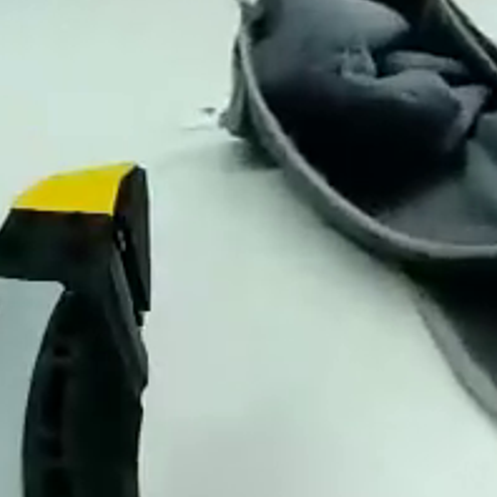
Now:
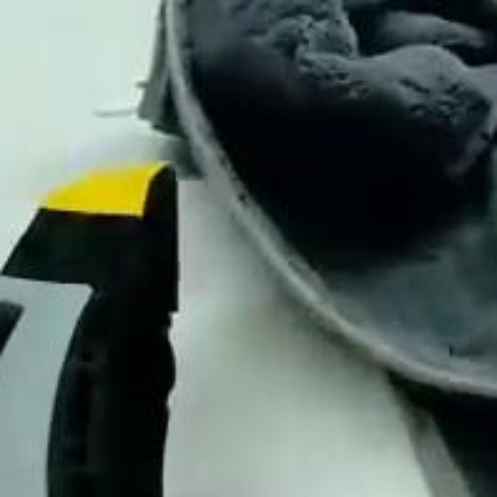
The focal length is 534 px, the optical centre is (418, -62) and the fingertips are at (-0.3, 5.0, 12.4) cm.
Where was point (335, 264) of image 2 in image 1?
[362, 204]
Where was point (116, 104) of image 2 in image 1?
[191, 123]
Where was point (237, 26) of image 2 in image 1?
[297, 59]
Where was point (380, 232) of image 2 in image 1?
[397, 190]
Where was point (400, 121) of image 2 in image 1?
[406, 118]
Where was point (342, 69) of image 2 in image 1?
[370, 84]
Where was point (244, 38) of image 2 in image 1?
[304, 66]
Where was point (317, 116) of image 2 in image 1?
[354, 113]
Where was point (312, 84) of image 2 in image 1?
[351, 93]
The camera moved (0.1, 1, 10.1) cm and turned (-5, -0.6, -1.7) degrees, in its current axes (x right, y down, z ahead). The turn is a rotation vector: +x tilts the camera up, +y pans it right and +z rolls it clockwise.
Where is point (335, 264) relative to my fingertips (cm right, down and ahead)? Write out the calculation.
Same point in image 1: (362, 204)
Lens distortion: too large to triangulate
Depth ≈ 13.2 cm
Right of the camera ≈ -2.4 cm
Down from the camera ≈ 9.4 cm
Offset = (right, down, depth) - fingertips = (-2.4, 9.4, 13.2) - (-0.3, 5.0, 12.4) = (-2.1, 4.4, 0.8) cm
Between the fingers? no
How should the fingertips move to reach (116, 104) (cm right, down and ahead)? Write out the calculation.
Same point in image 1: (191, 123)
Lens distortion: too large to triangulate
Depth ≈ 22.6 cm
Right of the camera ≈ -15.0 cm
Down from the camera ≈ 8.3 cm
Offset = (right, down, depth) - fingertips = (-15.0, 8.3, 22.6) - (-0.3, 5.0, 12.4) = (-14.7, 3.3, 10.2) cm
Between the fingers? no
